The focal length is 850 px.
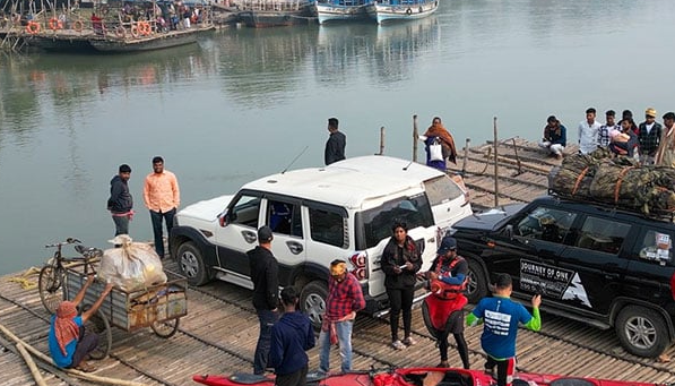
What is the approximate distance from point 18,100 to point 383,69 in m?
18.9

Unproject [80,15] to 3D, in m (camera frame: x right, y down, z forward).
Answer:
(-19.40, -13.44, 65.18)

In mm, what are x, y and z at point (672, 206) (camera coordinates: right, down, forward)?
(3756, 152, 9361)

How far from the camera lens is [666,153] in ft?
47.8

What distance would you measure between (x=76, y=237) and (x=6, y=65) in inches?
1378

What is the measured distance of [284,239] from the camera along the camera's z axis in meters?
10.7

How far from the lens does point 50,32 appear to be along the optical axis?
54.8 meters

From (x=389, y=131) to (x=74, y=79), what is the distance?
70.6ft

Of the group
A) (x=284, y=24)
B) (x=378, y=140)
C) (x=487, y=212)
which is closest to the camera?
(x=487, y=212)

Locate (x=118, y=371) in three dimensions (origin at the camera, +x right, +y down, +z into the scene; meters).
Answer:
(-2.48, 2.02, 9.68)

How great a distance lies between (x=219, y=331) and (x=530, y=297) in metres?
3.93

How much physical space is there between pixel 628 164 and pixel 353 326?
3992 millimetres

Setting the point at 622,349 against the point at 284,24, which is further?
the point at 284,24

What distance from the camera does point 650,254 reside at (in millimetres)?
9296

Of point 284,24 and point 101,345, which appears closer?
point 101,345

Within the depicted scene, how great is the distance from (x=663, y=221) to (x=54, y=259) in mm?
7769

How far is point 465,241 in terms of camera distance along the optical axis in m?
11.1

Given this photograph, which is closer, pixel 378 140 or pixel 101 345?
pixel 101 345

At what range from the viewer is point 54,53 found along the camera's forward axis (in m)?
55.1

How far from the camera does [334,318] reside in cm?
884

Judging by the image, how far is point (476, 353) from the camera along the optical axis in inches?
391

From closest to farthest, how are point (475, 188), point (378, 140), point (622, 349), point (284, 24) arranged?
point (622, 349), point (475, 188), point (378, 140), point (284, 24)

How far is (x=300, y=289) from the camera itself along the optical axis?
1054 cm
